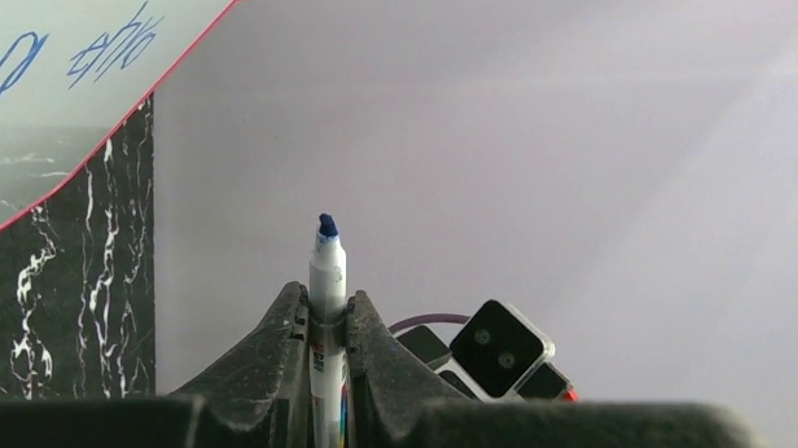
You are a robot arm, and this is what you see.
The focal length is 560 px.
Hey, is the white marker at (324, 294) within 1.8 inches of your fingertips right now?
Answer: Yep
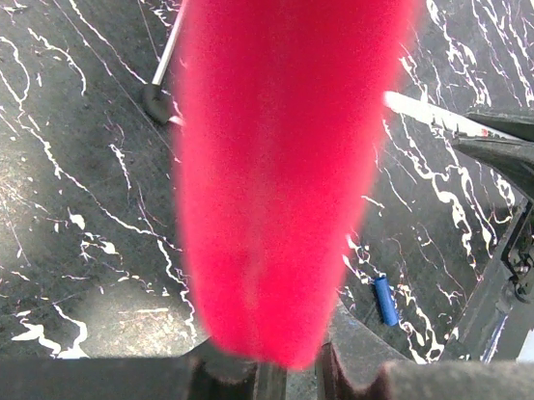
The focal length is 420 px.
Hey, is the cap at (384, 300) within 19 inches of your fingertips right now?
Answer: Yep
